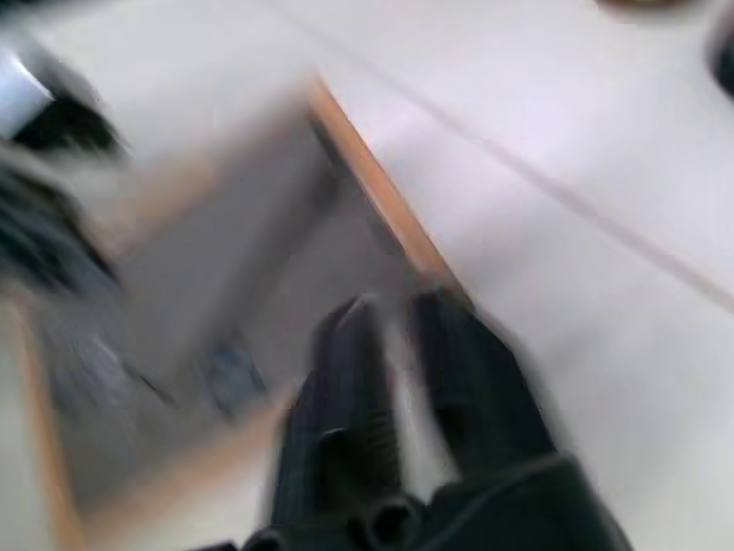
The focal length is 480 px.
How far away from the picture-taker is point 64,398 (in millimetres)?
185

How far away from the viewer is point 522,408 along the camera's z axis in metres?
0.067

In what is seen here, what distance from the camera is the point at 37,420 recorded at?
181 millimetres

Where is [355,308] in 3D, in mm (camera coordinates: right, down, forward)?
(-2, 7, 95)

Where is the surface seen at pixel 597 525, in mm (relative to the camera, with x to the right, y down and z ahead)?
(24, 26, 50)

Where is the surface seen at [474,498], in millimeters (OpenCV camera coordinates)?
(12, 25, 53)

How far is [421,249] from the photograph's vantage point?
0.152 m

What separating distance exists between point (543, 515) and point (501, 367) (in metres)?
0.025

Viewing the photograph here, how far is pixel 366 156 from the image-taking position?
0.192 meters

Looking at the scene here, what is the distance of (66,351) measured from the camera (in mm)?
193

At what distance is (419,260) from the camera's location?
148 mm

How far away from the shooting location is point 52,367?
0.625ft

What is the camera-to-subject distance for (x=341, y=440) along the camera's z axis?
0.225 feet
